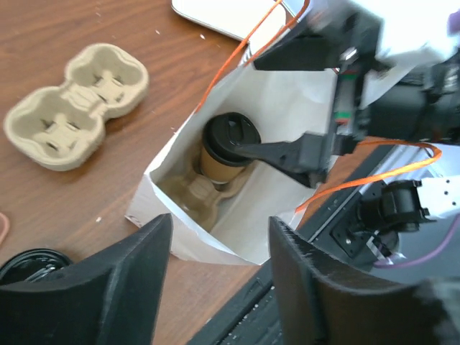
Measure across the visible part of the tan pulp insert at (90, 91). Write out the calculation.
True size ≈ 21.3 cm
Endpoints: (27, 155), (128, 54)
Size in pixels = √((128 - 27)² + (155 - 54)²) = 143 px
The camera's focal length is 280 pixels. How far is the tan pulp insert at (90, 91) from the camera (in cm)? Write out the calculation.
Depth = focal length · true size / size in pixels = 280 · 21.3 / 143 = 41.7 cm
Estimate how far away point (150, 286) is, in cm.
11.0
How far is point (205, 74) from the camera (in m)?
0.569
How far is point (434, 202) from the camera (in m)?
0.437
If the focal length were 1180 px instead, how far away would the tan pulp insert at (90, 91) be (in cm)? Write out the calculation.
Depth = focal length · true size / size in pixels = 1180 · 21.3 / 143 = 175.8 cm
